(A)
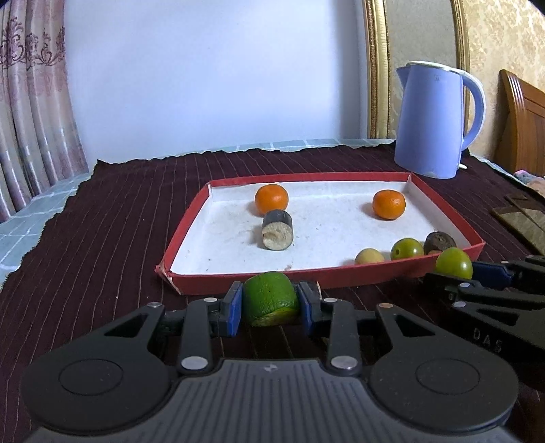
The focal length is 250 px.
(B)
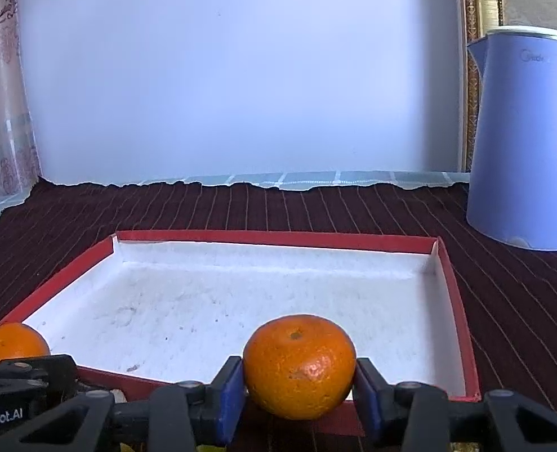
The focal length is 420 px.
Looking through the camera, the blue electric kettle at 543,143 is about 358 mm away.
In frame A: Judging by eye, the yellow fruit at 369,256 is 216 mm from the camera.
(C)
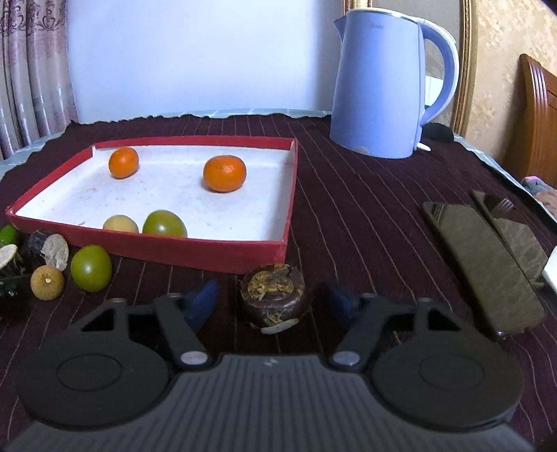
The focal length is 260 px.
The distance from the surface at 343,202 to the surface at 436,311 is 187 mm.
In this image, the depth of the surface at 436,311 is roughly 72 mm.
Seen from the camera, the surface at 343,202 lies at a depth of 252 mm.
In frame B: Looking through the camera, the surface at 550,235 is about 375 mm away.
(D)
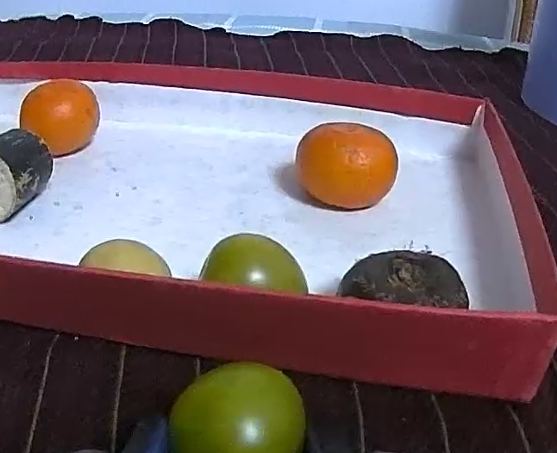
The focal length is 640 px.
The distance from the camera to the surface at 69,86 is 319 mm.
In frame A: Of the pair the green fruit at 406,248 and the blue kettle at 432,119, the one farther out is the blue kettle.
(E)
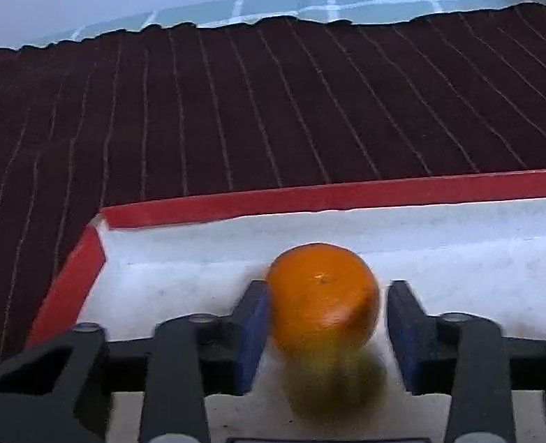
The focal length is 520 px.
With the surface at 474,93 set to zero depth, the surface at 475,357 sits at -214 mm.
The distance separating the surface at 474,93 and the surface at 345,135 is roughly 89 mm.
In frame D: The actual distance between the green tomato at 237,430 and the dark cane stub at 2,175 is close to 179 mm.
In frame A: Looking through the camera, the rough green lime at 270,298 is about 130 mm away.
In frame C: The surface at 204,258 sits 167 mm from the camera.
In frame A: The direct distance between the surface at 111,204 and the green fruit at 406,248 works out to 470 mm.
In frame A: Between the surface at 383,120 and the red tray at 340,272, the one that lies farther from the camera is the surface at 383,120.
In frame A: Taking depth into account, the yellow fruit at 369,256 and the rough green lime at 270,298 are 124 mm apart.
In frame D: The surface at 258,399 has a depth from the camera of 129 mm.
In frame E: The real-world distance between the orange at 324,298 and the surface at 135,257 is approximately 99 mm.
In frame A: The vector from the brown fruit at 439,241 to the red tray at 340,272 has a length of 123 mm.
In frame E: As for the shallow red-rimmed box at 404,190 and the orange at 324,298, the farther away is the shallow red-rimmed box.
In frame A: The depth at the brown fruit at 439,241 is 224 mm.
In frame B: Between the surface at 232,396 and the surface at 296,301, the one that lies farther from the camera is the surface at 296,301.
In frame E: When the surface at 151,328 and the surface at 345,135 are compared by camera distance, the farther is the surface at 345,135.
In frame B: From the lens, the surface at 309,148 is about 937 mm away.
